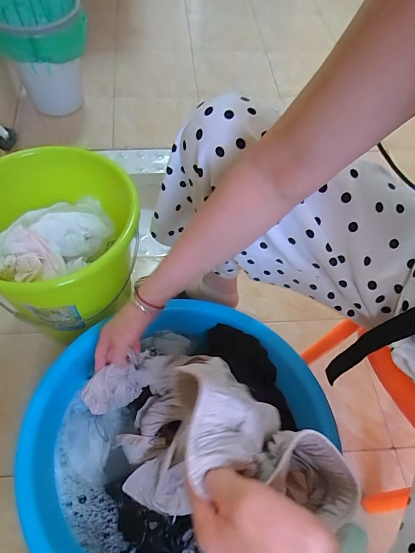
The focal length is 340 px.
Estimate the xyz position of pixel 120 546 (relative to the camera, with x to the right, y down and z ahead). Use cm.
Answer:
(-13.5, 42.2, 47.7)

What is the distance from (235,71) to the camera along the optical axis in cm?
138.9

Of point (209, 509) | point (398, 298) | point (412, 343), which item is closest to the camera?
point (209, 509)

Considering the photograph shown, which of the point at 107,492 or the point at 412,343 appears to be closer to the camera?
the point at 412,343

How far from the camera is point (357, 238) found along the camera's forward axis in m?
0.446

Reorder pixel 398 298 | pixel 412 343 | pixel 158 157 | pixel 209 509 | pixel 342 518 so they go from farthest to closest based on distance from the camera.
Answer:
pixel 158 157
pixel 398 298
pixel 412 343
pixel 342 518
pixel 209 509

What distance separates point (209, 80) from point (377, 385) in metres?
1.150

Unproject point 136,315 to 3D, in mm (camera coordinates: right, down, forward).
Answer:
(-95, 54, 444)

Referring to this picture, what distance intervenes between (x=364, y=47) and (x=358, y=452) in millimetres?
700

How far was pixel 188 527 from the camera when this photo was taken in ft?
1.640

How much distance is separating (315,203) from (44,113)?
1.080 m

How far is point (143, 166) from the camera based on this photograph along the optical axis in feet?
3.599

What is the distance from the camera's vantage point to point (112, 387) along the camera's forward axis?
518mm

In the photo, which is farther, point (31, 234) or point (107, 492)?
point (31, 234)

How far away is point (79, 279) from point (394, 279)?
0.433 meters

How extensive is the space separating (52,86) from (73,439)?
1.026m

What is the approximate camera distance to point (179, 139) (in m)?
0.471

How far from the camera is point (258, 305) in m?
0.856

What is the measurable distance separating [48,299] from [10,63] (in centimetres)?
83.8

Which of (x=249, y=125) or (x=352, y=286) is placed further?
(x=352, y=286)

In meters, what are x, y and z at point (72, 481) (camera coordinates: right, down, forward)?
(-0.224, 0.341, 0.514)

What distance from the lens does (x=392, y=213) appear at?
1.470 feet

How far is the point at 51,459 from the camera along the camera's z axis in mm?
523
